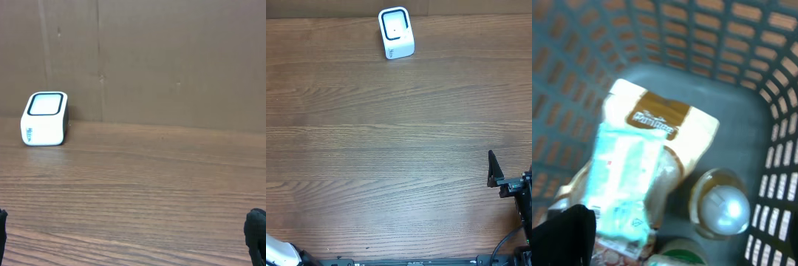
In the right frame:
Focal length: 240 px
1. Quick check: the brown label at column 664, row 121 or the silver-capped jar at column 723, row 207, which is closer to the claw? Answer in JSON.
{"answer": "silver-capped jar"}
2. How far does the arm still need to advance before the fingertips are even with the pale teal packet at column 627, row 184, in inches? Roughly is fine. Answer in JSON.
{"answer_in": 5}
